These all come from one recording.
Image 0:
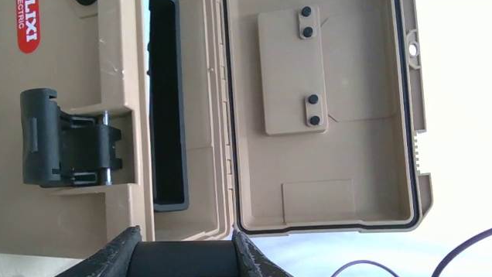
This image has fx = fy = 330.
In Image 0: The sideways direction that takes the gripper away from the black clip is right.
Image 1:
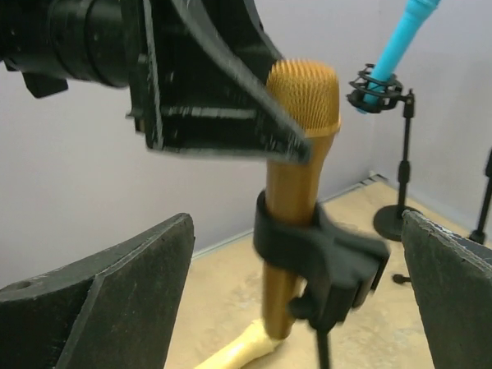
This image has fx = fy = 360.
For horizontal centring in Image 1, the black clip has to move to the left.
